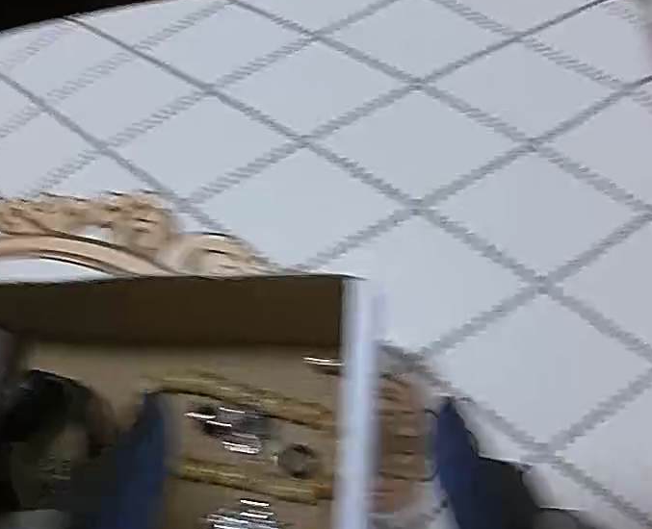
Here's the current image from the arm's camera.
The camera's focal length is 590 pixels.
Question: camera to the surface at column 471, row 116 distance pls
Measure in m.
Answer: about 0.264 meters

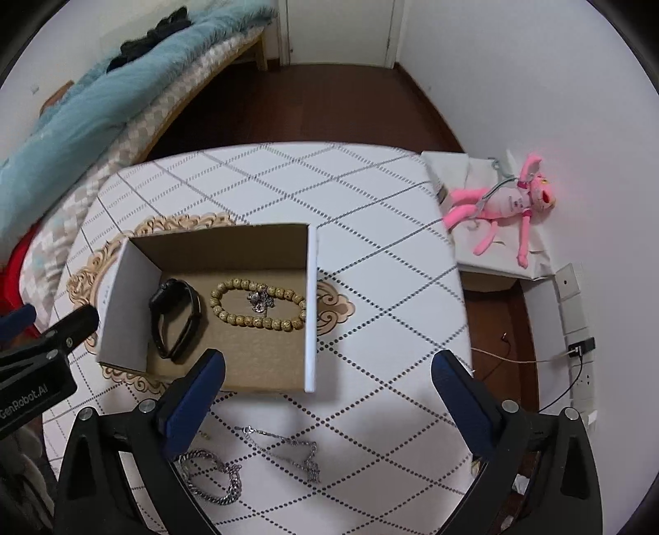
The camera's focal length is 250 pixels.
Question: camera to the surface at column 336, row 241 distance pls
Measure in m.
Answer: about 0.260 meters

